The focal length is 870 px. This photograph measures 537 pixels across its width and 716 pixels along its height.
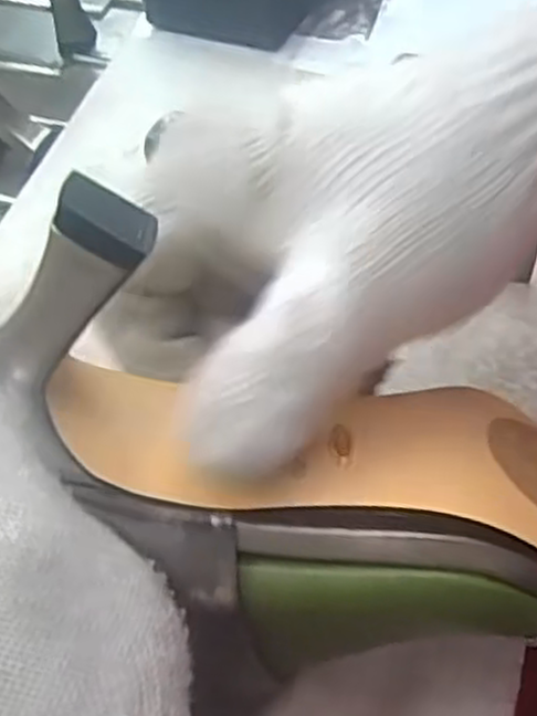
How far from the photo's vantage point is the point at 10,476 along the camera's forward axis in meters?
0.169

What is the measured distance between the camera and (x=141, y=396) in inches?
8.69

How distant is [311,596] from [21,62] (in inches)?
18.55

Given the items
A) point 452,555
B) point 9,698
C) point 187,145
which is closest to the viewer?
point 9,698

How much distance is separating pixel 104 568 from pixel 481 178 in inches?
4.86

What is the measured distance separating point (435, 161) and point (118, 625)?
0.414 ft

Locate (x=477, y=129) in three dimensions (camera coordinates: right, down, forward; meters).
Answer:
(0.050, -0.054, 0.209)

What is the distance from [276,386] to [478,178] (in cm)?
7.0

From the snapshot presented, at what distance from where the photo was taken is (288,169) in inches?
8.27

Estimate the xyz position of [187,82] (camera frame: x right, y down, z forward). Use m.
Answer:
(-0.041, -0.138, 0.445)

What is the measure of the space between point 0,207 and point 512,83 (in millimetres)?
347

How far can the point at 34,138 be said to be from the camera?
1.566ft

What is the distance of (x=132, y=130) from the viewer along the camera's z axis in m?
0.424

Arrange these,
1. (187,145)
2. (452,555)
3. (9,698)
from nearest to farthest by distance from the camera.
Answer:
(9,698) < (452,555) < (187,145)

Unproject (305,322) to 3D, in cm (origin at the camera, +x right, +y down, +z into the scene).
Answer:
(0.8, -0.8, 19.4)

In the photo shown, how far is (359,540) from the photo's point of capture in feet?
0.661

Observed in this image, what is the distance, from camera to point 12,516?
164 mm

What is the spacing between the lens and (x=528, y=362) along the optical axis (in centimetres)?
32.8

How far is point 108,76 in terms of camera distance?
445 millimetres

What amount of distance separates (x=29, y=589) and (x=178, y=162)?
11.1 cm

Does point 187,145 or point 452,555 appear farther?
point 187,145
